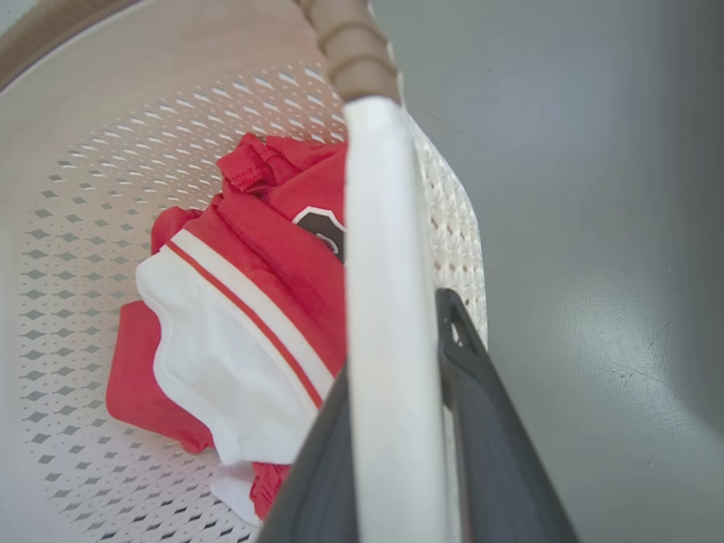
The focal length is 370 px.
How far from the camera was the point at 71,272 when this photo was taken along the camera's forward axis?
0.248 meters

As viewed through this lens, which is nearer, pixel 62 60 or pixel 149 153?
pixel 62 60

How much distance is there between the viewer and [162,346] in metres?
0.198

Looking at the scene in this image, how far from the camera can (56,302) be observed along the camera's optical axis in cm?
24.4

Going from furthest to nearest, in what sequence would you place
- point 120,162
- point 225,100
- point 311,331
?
point 120,162
point 225,100
point 311,331

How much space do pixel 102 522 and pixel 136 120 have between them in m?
0.222

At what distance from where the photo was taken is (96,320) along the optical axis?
0.254m

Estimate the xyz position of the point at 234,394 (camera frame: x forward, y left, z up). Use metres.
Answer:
(0.177, 0.058, -0.057)

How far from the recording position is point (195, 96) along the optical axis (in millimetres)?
191

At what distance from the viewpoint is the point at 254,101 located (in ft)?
0.622

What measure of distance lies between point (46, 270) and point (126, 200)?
6.2cm

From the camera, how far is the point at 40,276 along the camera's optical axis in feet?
0.779

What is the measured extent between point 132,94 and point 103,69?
1.8 centimetres

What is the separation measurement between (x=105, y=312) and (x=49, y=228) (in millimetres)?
61

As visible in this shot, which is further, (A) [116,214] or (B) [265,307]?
(A) [116,214]

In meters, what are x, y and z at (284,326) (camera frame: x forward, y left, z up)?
(0.161, 0.032, -0.023)

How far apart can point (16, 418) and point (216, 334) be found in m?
0.150

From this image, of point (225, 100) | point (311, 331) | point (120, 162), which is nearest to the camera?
point (311, 331)

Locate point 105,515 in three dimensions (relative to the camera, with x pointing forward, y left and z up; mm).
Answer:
(215, 144, -137)

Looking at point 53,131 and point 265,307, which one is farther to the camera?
point 53,131

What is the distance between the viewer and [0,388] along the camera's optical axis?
220 mm

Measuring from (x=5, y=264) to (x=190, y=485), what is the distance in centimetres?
16.8

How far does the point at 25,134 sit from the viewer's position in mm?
198
